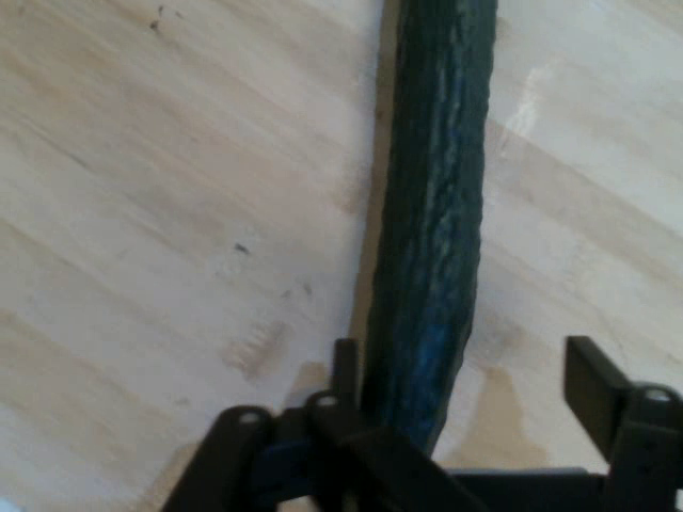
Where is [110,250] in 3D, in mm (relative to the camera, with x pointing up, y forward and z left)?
(2, 229, 81)

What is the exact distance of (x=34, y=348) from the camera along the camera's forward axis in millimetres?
219

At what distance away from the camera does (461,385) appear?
0.23 m

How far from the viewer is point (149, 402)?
0.22 meters

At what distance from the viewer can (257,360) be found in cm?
22.5

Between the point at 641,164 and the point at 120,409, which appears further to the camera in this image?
the point at 641,164

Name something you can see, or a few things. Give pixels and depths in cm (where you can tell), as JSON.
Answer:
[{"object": "cutting board", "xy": [160, 212], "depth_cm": 23.3}, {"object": "cucumber", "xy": [433, 212]}]

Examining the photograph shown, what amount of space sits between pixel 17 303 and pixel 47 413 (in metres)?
0.04

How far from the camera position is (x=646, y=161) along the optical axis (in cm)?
24.3

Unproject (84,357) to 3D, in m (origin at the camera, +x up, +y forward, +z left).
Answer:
(-0.035, 0.220, 0.087)

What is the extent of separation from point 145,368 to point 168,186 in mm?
65

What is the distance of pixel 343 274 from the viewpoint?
0.764 ft

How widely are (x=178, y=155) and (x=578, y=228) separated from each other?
14.9cm

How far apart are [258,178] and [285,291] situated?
43 mm

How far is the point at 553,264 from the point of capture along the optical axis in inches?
9.28

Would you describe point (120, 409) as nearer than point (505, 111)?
Yes

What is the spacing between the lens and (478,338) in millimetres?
230
